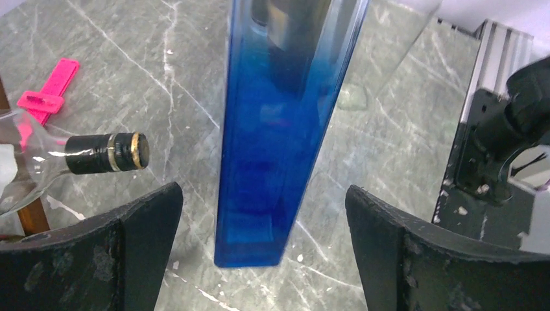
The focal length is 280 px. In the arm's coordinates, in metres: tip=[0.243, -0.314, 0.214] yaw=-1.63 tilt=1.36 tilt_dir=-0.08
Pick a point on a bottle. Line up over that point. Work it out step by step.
Bottle: pixel (41, 157)
Spot straight below the gripper: (255, 225)
Error right in the image ≈ -0.153 m
Error up in the image ≈ 0.034 m
Image right, in the arm's axes = (cos(yaw), sin(yaw)) = (cos(-1.63), sin(-1.63)) = (-0.059, -0.998)
Image up, in the arm's axes = (-sin(yaw), cos(yaw)) = (0.998, -0.059)
Move = error right * image right + error up * image up = -0.153 * (-0.059, -0.998) + 0.034 * (0.998, -0.059) = (0.043, 0.151) m
Goal = tip + move = (0.243, -0.314) + (0.043, 0.151) = (0.286, -0.163) m
Length of the move = sqrt(0.043^2 + 0.151^2) = 0.157 m
Lined up to begin with (within 0.02 m)? 0.157 >= 0.02, so no
